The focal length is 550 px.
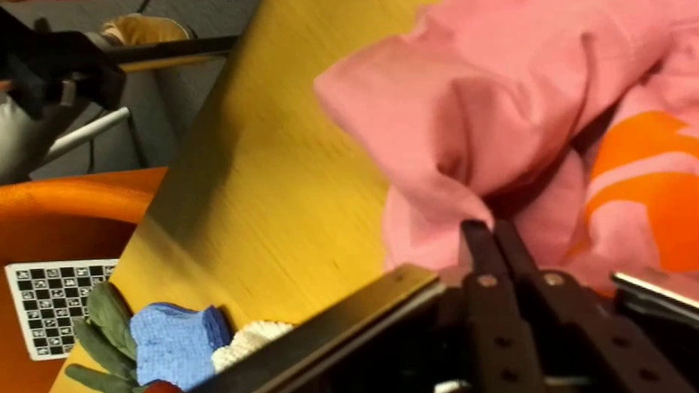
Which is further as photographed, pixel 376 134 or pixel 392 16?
pixel 392 16

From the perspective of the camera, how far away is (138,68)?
29.4 cm

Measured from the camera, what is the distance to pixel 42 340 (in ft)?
2.93

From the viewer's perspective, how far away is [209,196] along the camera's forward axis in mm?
405

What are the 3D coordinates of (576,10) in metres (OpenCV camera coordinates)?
(0.086, -0.070, 0.202)

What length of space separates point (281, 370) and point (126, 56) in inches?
9.46

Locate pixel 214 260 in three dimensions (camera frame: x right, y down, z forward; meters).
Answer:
(-0.101, 0.049, 0.427)

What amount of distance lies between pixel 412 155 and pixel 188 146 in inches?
10.31

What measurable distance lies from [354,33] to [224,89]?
0.360 ft

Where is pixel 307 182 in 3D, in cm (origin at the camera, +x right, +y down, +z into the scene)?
(-2.6, -0.9, 34.6)

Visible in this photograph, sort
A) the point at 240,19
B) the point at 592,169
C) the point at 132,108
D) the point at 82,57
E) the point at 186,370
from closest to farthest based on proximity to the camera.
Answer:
the point at 592,169
the point at 82,57
the point at 186,370
the point at 240,19
the point at 132,108

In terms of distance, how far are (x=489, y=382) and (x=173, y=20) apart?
152.9cm

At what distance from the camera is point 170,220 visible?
1.454 ft

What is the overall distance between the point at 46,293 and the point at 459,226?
0.84 metres

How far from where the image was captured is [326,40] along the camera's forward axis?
30.4cm

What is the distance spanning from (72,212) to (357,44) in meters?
0.56

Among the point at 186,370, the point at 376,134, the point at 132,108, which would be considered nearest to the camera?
the point at 376,134

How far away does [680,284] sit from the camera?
0.12 meters

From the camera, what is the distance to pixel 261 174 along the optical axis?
14.42 inches

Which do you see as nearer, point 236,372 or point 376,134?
point 236,372

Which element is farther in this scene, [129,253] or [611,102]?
[129,253]

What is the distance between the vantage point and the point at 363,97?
192 mm

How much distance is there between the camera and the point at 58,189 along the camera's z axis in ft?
2.30
